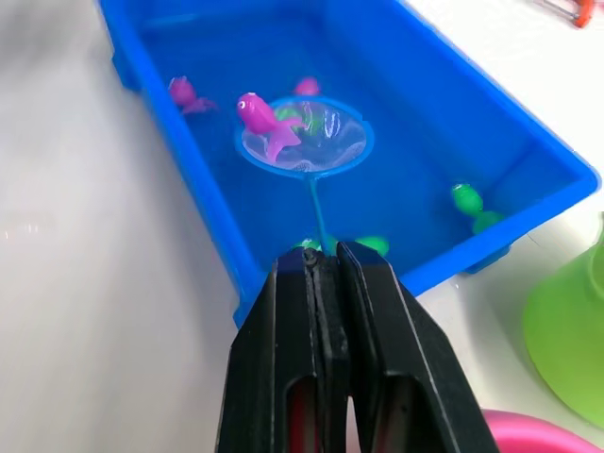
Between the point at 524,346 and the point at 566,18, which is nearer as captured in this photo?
the point at 524,346

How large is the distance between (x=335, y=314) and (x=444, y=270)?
0.125m

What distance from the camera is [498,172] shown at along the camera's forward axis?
0.816 ft

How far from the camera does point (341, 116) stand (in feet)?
0.744

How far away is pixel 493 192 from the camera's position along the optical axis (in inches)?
10.08

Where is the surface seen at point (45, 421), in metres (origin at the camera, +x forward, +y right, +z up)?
(0.181, -0.127, -0.098)

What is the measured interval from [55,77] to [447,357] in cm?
35.7

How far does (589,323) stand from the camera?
184 millimetres

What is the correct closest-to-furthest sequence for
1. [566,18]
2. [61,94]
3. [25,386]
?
[25,386] < [61,94] < [566,18]

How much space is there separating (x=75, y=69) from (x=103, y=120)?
0.222 ft

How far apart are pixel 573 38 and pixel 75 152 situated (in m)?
0.578

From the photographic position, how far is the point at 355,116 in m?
0.224

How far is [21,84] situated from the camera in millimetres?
291

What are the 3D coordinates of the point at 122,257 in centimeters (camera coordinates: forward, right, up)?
(22.7, -11.1, -2.1)

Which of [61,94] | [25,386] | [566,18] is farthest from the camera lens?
[566,18]

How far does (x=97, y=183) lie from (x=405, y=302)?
0.247 m

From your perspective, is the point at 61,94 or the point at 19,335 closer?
the point at 19,335

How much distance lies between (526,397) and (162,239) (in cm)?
24.0

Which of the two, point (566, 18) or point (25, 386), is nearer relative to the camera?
point (25, 386)

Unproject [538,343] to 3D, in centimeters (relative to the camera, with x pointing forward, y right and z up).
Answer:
(22.0, 14.3, -7.2)

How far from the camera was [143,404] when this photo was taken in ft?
0.622

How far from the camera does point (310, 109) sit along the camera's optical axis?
0.225 metres

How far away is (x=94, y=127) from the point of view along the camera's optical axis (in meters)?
0.275
